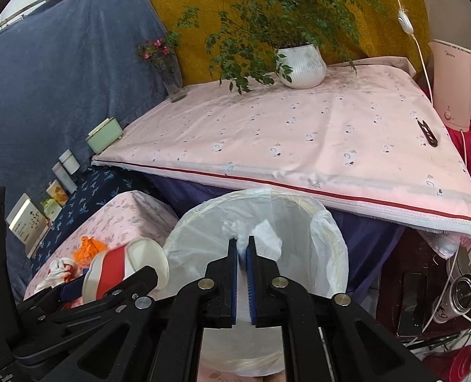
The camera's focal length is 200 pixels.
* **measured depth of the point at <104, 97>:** 87 centimetres.
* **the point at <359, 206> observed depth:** 22 centimetres.
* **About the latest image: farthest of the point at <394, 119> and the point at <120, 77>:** The point at <120, 77>.
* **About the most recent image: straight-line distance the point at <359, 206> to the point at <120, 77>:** 126 centimetres.
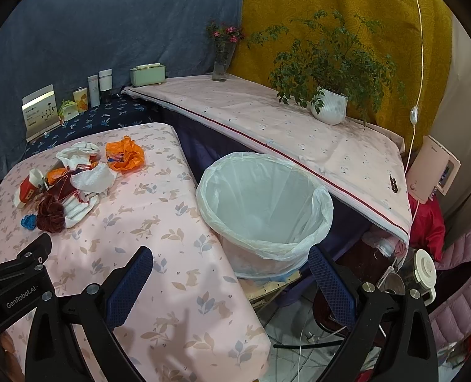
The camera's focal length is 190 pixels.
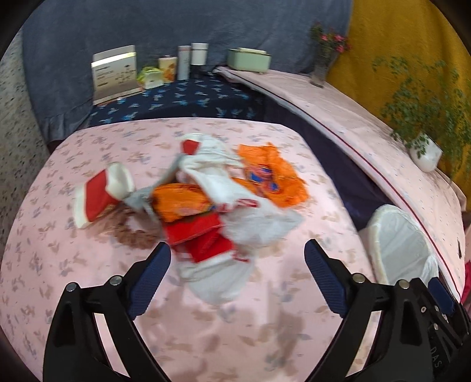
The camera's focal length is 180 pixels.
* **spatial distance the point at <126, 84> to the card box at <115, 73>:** 9 centimetres.
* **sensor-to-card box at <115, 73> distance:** 55 centimetres.
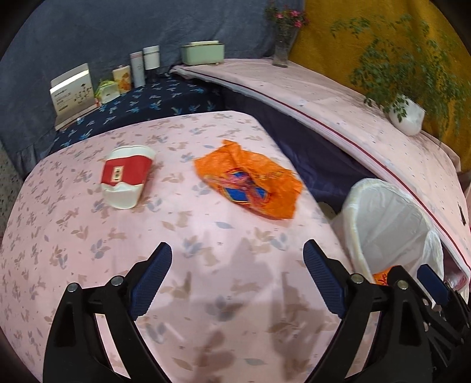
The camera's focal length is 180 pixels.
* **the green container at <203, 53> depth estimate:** 65 centimetres.
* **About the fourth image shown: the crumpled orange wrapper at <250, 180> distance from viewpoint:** 25 centimetres.
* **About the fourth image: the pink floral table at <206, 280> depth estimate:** 16 centimetres.
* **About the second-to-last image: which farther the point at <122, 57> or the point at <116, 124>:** The point at <122, 57>.
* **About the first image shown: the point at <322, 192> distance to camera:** 25 centimetres.
